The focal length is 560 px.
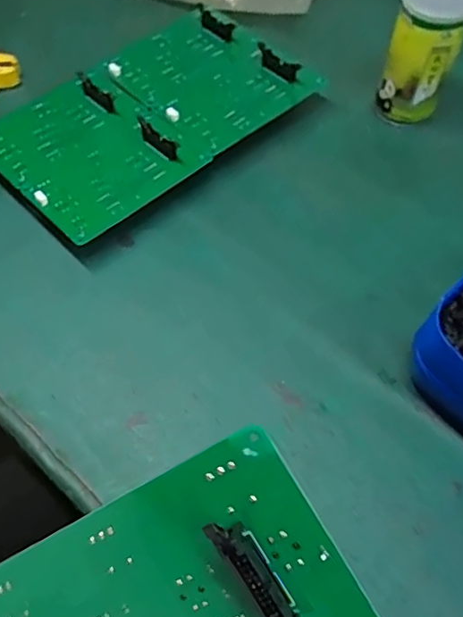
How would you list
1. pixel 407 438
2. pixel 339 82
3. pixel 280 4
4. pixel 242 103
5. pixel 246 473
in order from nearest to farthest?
pixel 246 473, pixel 407 438, pixel 242 103, pixel 339 82, pixel 280 4

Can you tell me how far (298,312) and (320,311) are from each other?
0.019 meters

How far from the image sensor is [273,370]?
18.51 inches

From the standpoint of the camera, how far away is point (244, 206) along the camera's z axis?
1.917ft

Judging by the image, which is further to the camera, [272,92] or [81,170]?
[272,92]

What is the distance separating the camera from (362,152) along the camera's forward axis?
649 millimetres

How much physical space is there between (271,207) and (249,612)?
440mm

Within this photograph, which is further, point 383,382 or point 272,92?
point 272,92

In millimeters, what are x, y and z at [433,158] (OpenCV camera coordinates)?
(209, -151, 652)

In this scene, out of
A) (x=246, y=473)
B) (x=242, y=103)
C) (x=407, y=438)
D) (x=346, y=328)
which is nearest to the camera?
(x=246, y=473)

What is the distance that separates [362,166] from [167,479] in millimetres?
501

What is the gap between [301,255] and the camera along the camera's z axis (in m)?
0.553

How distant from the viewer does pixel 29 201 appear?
552mm

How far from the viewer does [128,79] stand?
2.174 ft

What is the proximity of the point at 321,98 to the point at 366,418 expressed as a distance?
395 millimetres

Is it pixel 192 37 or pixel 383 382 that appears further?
pixel 192 37

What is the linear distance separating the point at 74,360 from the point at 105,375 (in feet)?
0.108

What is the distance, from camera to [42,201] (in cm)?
54.7

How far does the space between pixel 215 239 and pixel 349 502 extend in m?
0.277

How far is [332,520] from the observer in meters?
0.405

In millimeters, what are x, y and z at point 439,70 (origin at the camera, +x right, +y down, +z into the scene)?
(201, -228, 626)

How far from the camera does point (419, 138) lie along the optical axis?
26.27 inches

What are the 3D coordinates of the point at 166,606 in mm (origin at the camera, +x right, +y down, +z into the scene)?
(-26, 124, 212)
